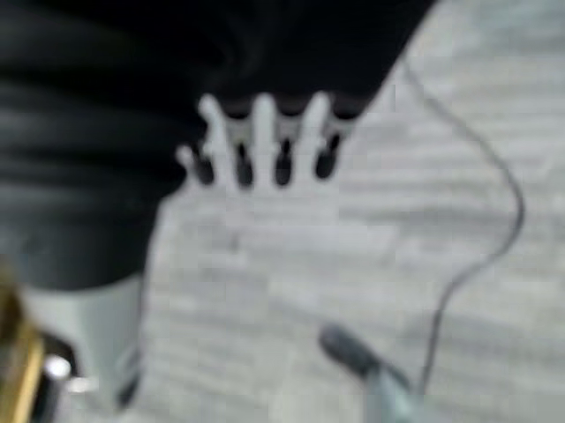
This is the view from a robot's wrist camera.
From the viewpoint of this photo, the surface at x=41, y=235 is 3in away.
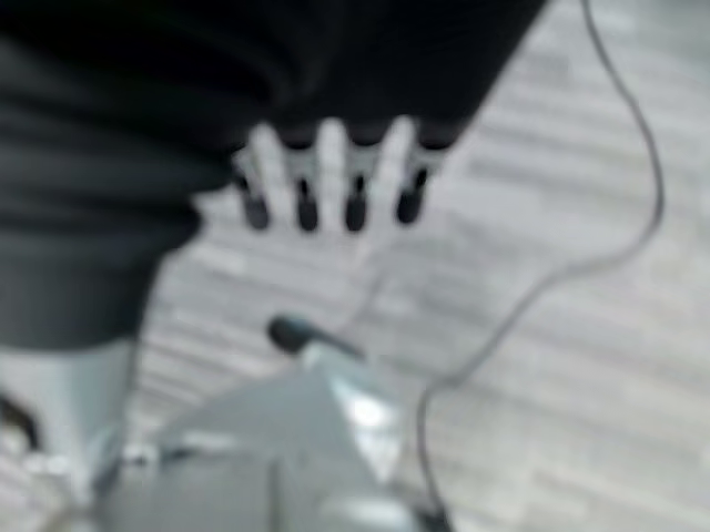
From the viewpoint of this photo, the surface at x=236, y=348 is 26in away.
